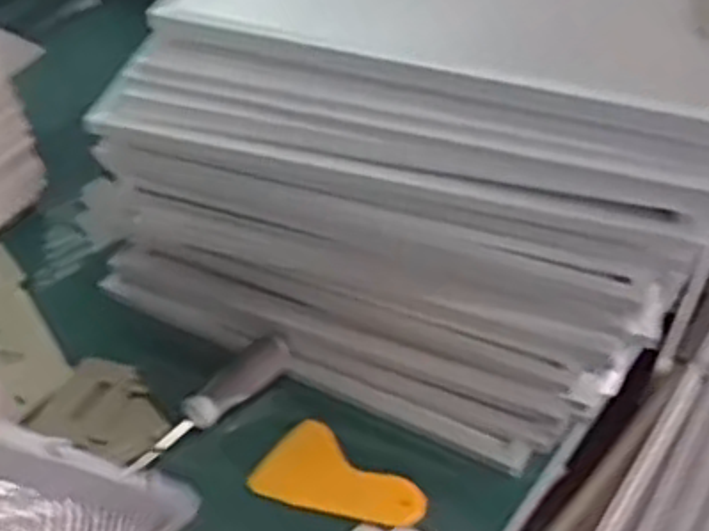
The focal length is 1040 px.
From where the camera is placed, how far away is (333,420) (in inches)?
29.42

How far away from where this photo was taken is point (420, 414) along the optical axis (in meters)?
0.734

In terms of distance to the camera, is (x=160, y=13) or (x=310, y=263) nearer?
(x=160, y=13)

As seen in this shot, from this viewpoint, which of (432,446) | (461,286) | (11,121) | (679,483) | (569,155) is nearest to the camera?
(569,155)

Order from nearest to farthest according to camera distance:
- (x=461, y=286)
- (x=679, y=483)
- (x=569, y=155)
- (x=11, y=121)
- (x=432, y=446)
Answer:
(x=569, y=155), (x=461, y=286), (x=432, y=446), (x=11, y=121), (x=679, y=483)

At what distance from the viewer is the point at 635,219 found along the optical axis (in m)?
0.571

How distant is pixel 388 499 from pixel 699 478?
1.673ft

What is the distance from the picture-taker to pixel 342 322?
2.372 ft

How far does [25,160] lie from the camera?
0.856 meters

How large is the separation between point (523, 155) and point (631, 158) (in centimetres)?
5.4

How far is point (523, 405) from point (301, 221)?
0.186 metres

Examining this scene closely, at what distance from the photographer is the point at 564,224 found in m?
0.584

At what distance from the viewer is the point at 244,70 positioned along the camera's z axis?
577mm

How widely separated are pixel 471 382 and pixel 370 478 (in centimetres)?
9.2

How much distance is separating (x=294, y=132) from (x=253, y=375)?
0.701 feet

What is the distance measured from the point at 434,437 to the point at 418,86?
0.886 feet

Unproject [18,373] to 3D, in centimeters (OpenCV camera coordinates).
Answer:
(-23.5, 7.6, 71.2)

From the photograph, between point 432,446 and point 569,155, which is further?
point 432,446

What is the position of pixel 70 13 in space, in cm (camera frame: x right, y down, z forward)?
(-39.0, -34.7, 139.5)

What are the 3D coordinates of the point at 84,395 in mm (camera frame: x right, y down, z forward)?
(-186, 90, 706)

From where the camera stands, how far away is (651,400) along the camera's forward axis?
3.378 ft

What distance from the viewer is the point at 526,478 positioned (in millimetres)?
719

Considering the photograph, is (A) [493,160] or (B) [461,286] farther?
(B) [461,286]
